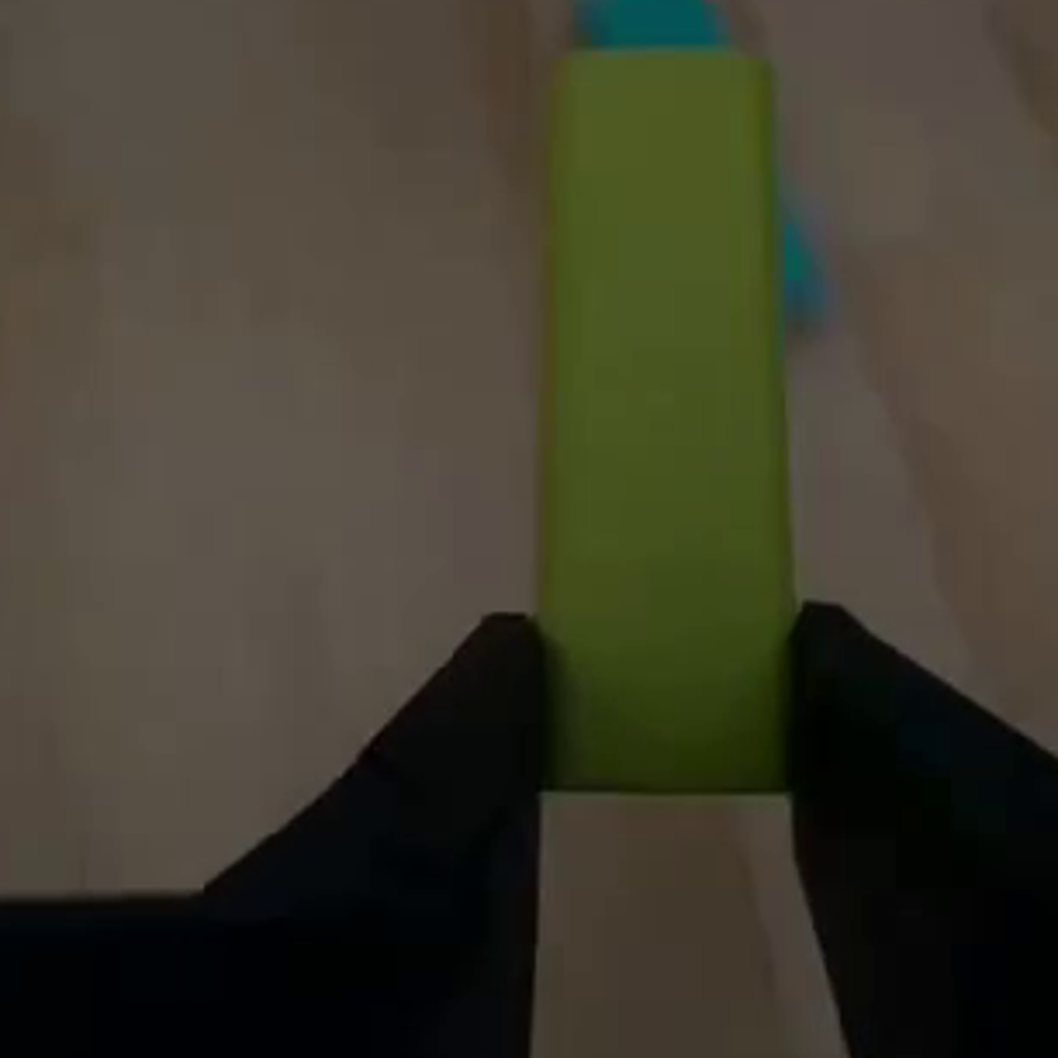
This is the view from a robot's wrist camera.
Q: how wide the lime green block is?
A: ~0.022 m.
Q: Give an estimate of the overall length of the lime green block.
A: ~0.074 m.
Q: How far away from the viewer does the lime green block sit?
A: ~0.103 m.
